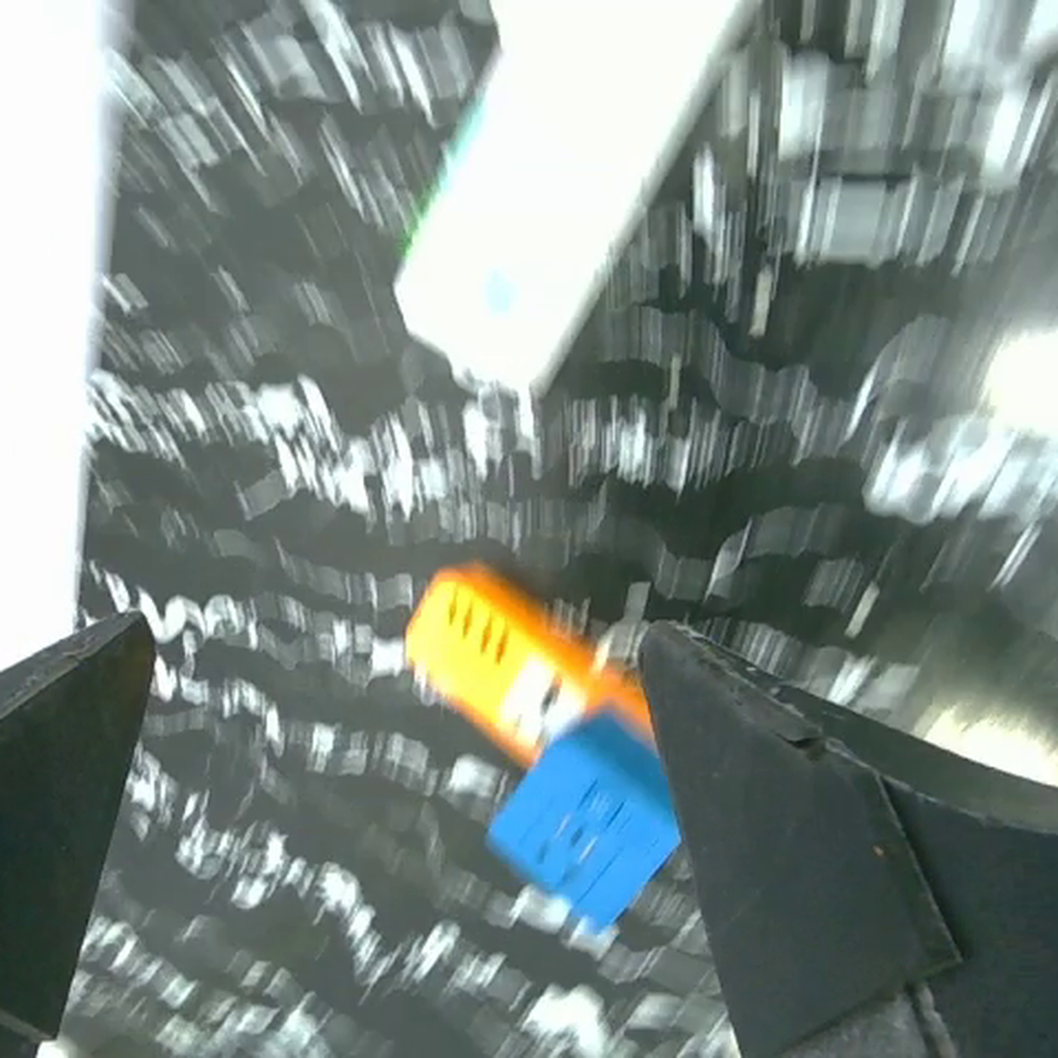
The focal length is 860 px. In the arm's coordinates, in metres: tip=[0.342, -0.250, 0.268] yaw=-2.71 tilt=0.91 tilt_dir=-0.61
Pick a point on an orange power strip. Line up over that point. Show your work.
Orange power strip: at (483, 644)
Going straight down, the gripper lands at: (737, 525)
Error right in the picture ≈ -0.108 m
Error up in the picture ≈ -0.063 m
Picture right, in the arm's axes = (cos(yaw), sin(yaw)) = (cos(-2.71), sin(-2.71)) = (-0.908, -0.418)
Picture up, in the arm's axes = (-sin(yaw), cos(yaw)) = (0.418, -0.908)
Move = error right × picture right + error up × picture up = -0.108 × (-0.908, -0.418) + (-0.063) × (0.418, -0.908) = (0.072, 0.102) m
Target = tip + move = (0.342, -0.250) + (0.072, 0.102) = (0.414, -0.148) m
Distance to move = √(0.072² + 0.102²) = 0.125 m
Lined up before moving (within 0.02 m)? 0.125 ≥ 0.02, so no
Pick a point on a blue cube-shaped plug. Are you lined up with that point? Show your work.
Blue cube-shaped plug: at (587, 827)
Going straight down, the gripper lands at: (737, 525)
Error right in the picture ≈ -0.030 m
Error up in the picture ≈ -0.111 m
Picture right, in the arm's axes = (cos(yaw), sin(yaw)) = (cos(-2.71), sin(-2.71)) = (-0.908, -0.418)
Picture up, in the arm's axes = (-sin(yaw), cos(yaw)) = (0.418, -0.908)
Move = error right × picture right + error up × picture up = -0.030 × (-0.908, -0.418) + (-0.111) × (0.418, -0.908) = (-0.019, 0.113) m
Target = tip + move = (0.342, -0.250) + (-0.019, 0.113) = (0.323, -0.137) m
Distance to move = √((-0.019)² + 0.113²) = 0.115 m
Lined up (within 0.02 m)? 0.115 ≥ 0.02, so no
